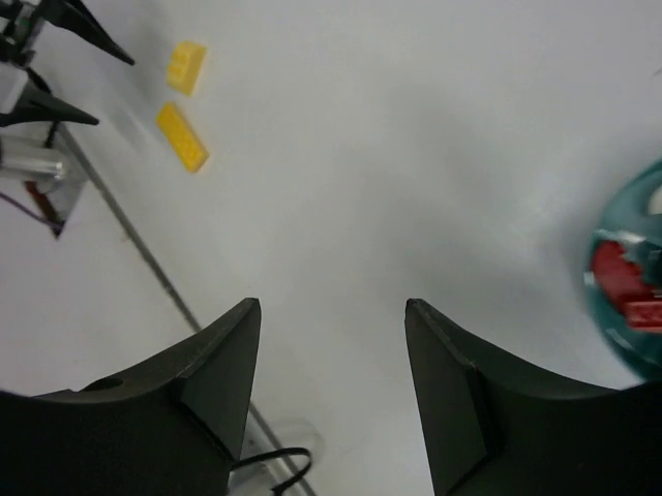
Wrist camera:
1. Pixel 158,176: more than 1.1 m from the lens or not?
no
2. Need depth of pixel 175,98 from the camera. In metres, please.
0.518 m
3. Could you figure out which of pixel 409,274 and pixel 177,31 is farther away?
pixel 177,31
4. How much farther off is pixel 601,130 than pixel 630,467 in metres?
0.259 m
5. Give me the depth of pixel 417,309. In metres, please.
0.135 m
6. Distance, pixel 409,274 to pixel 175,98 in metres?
0.378 m
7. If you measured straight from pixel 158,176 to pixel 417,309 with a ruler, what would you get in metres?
0.495 m
